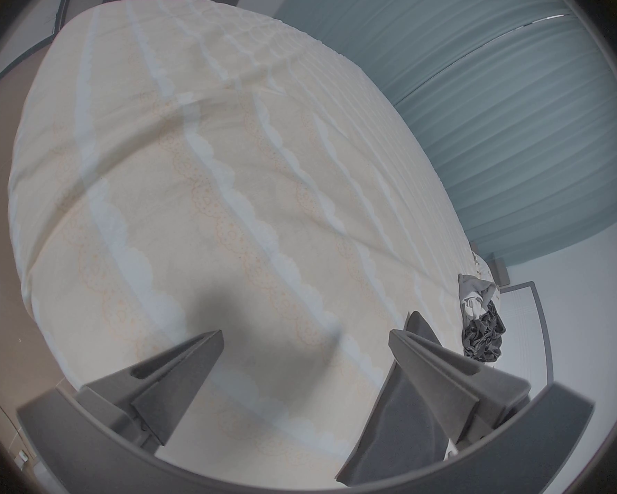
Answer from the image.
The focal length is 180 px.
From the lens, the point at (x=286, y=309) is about 11.7 cm away.
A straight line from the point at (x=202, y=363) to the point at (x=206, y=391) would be 2.3 cm long.
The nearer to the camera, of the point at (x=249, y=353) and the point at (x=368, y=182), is the point at (x=249, y=353).
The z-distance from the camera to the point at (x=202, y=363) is 6.6 cm.
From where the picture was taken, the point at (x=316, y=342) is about 12.2 cm away.
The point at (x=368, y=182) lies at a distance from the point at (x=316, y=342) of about 21.9 cm.
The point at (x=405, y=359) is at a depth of 7.3 cm.
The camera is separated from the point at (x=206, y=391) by 7.0 cm.
